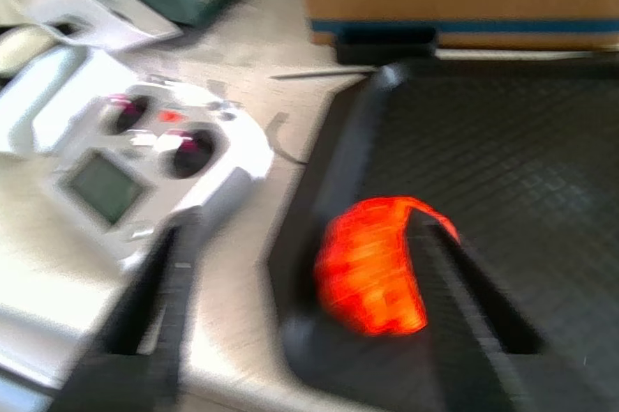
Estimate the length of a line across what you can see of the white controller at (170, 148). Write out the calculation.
True size ≈ 15.8 cm
Opposite edges: (86, 235), (220, 98)
Size in the image = √((220 - 86)² + (235 - 98)²) = 192 px
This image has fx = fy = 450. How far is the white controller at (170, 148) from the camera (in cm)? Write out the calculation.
Distance = focal length × true size / size in the image = 450 × 15.8 / 192 = 37.0 cm
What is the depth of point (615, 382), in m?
0.24
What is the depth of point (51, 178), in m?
0.40
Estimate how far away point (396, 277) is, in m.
0.27
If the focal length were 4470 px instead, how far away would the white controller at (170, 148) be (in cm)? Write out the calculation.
Distance = focal length × true size / size in the image = 4470 × 15.8 / 192 = 367.8 cm
